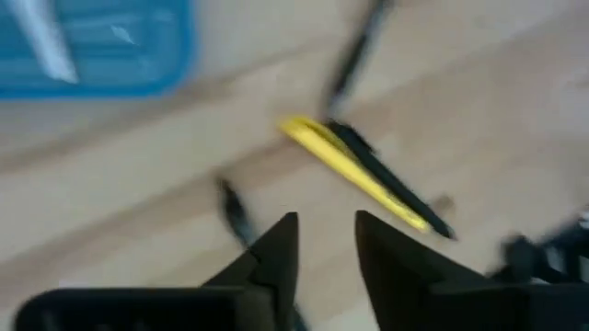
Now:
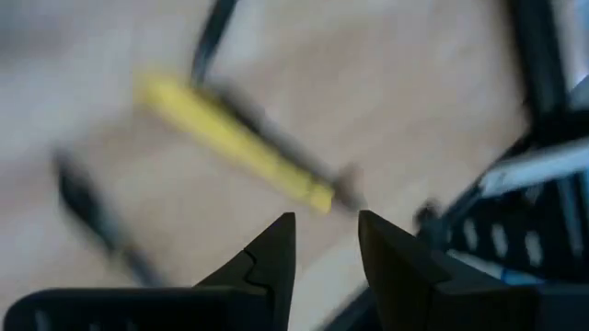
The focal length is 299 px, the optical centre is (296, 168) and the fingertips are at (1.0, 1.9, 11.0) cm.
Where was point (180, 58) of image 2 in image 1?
[314, 100]
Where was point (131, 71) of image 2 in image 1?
[274, 112]
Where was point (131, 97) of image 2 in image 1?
[272, 132]
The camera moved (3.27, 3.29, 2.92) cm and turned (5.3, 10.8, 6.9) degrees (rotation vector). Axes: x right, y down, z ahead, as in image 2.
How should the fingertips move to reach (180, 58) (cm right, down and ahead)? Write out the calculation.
Same point in image 1: (314, 100)
Lens distortion: small
Corrected for the turn = (314, 100) rotated by (-5.3, -10.8, -6.9) degrees = (251, 130)
Parallax in y = 130 - 58 = 72 px
Pixels from centre = 130 - 168 = -38 px
Depth = (focal length × move down - pixels from centre × move ahead) / parallax = (299 × 3.29 - (-38) × 2.92) / 72 = (983.71 - (-110.96)) / 72 = 1094.67 / 72 = 15.2 cm
Right of the camera = (x - centre x) × depth / focal length = (180 - 296) × 15.2 / 299 = -5.9 cm
Down from the camera = (y - centre y) × depth / focal length = (58 - 168) × 15.2 / 299 = -5.6 cm
Offset = (right, down, depth) - fingertips = (-5.9, -5.6, 15.2) - (1.0, 1.9, 11.0) = (-6.9, -7.5, 4.2) cm
Between the fingers? no
